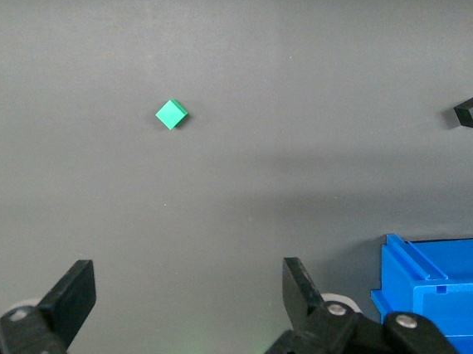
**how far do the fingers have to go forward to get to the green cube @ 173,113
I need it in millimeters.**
371 mm

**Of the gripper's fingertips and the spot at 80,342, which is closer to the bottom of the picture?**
the spot at 80,342

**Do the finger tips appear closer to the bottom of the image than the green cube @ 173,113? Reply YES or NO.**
YES

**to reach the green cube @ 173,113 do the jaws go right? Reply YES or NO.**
NO

